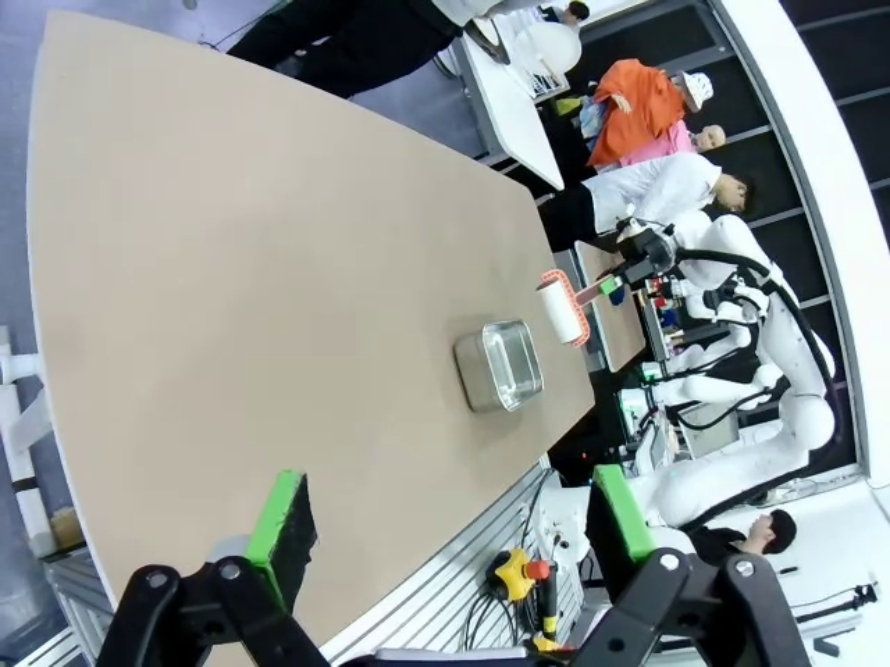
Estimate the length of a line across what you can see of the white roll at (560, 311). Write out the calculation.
True span ≈ 10.1 cm
Endpoints: (548, 283), (573, 339)
Apparent span = √((573 - 548)² + (339 - 283)²) = 61 px
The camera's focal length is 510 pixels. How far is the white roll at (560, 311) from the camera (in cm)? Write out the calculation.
Depth = focal length × true span / apparent span = 510 × 10.1 / 61 = 84.4 cm
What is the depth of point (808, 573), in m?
2.75
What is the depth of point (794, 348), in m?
0.79
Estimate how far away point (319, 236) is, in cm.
52.8
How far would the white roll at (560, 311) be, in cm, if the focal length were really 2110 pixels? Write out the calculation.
Depth = focal length × true span / apparent span = 2110 × 10.1 / 61 = 349.4 cm
